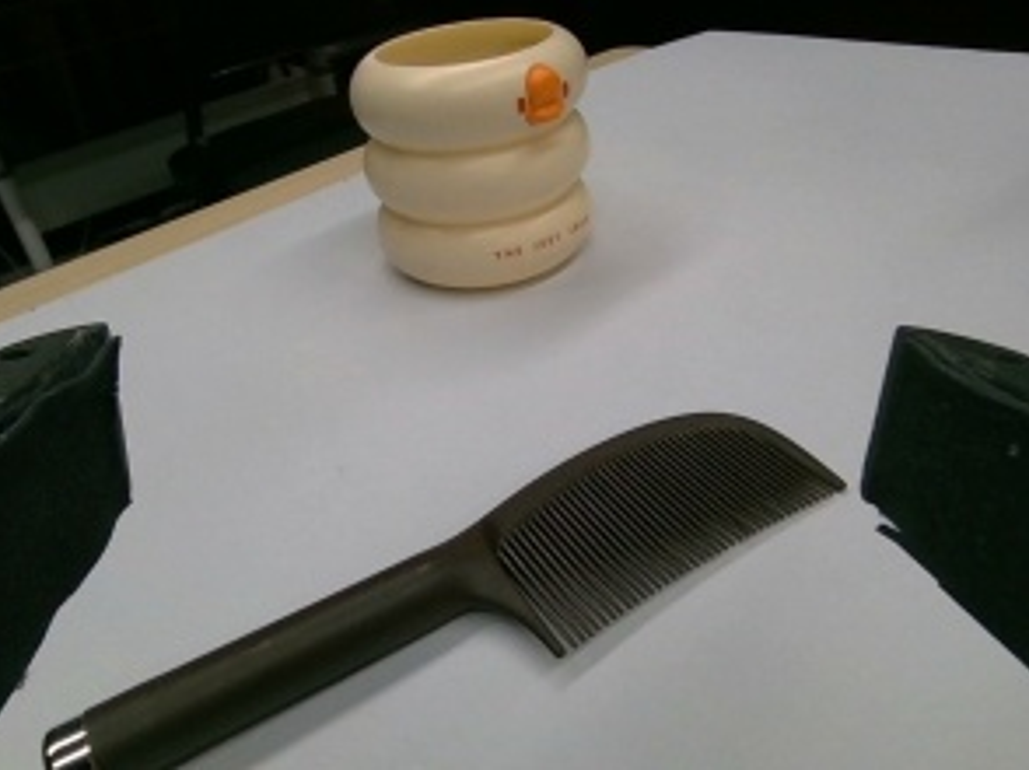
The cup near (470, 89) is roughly 0.097 m across.
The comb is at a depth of 0.224 m.
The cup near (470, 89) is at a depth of 0.292 m.
